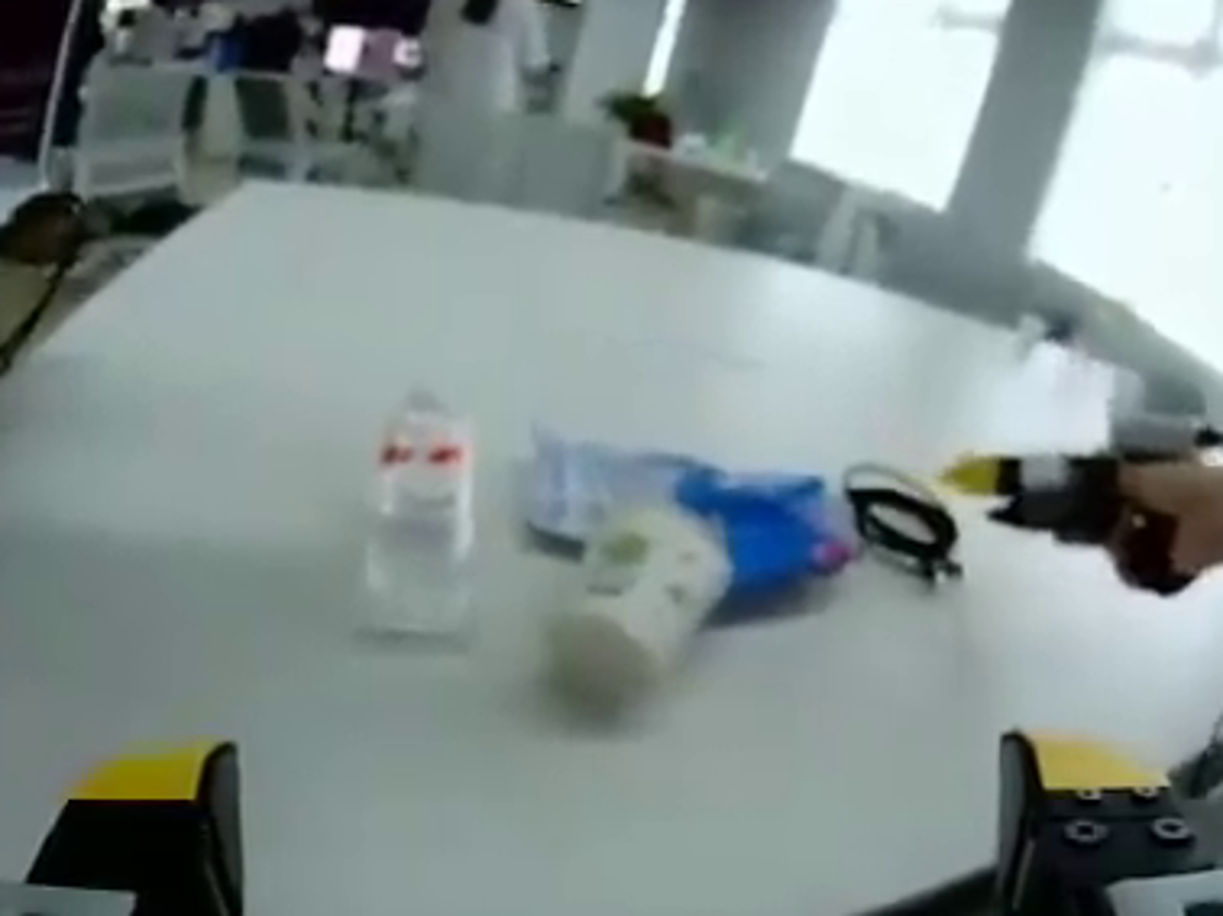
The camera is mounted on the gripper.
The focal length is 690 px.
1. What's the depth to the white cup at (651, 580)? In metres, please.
0.30 metres
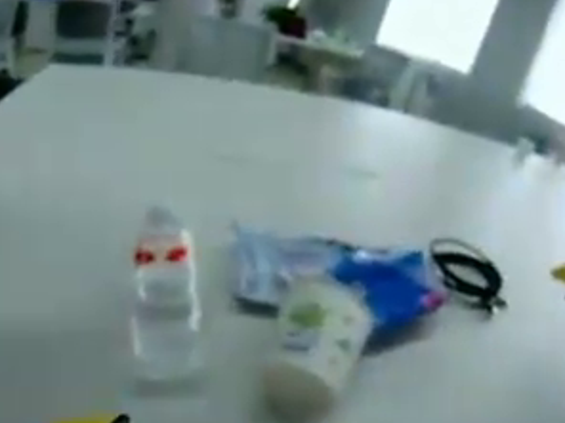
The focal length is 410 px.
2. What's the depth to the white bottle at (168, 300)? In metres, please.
0.26 metres
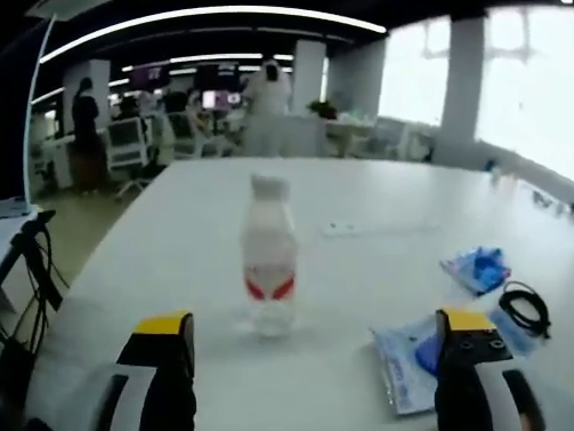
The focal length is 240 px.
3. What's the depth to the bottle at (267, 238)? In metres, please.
0.19 metres
